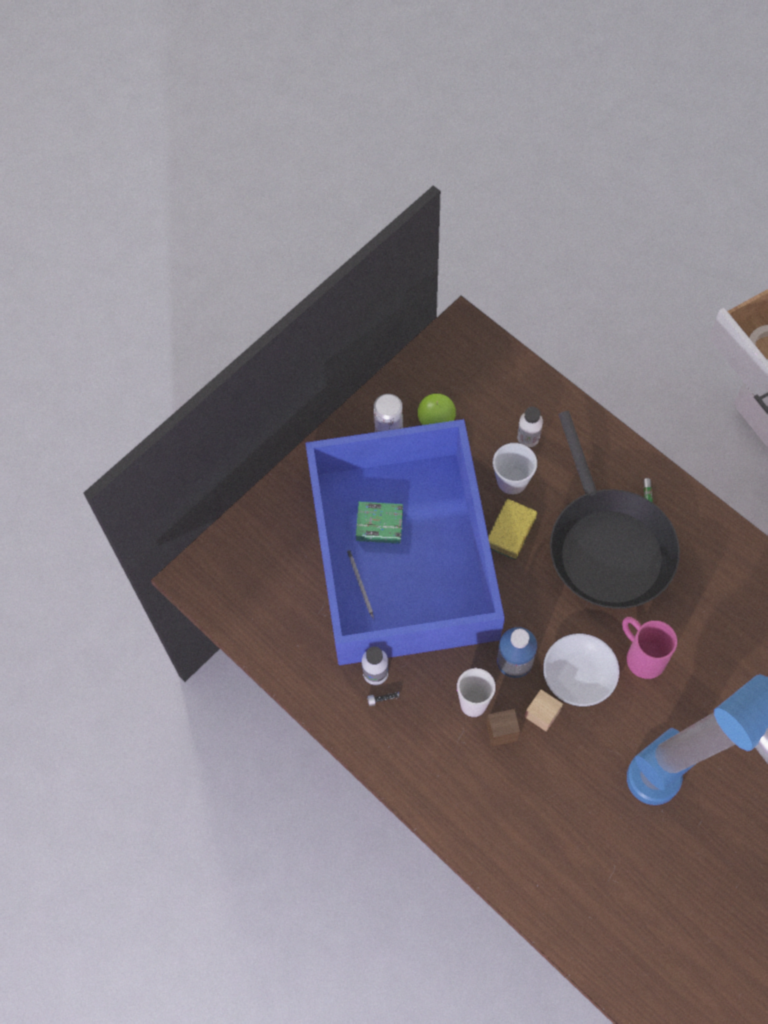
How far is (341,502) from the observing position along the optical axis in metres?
2.645

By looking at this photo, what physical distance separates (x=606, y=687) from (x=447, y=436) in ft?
1.817

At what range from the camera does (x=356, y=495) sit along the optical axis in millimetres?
2651

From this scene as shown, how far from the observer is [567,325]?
3736mm

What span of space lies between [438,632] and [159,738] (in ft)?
3.658

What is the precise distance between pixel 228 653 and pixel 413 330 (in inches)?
33.93

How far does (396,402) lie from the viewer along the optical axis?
8.475ft

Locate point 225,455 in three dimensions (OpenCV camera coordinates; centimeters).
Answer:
(-30.7, -10.9, 266.2)

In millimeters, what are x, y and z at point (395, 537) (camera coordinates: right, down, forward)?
(22, 48, 2583)

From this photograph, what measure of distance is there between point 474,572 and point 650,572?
0.329 meters

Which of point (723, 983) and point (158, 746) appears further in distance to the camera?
point (158, 746)

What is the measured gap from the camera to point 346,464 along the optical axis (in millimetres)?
2648

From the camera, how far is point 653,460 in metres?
2.673

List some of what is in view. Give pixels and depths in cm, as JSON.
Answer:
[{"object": "cube", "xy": [543, 710], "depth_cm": 242.7}, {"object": "cup", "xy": [475, 691], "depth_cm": 247.8}]

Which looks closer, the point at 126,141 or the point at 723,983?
the point at 723,983

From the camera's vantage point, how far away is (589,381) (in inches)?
144.25

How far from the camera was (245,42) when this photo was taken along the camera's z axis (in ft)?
13.650

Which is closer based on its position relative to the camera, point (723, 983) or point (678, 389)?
point (723, 983)
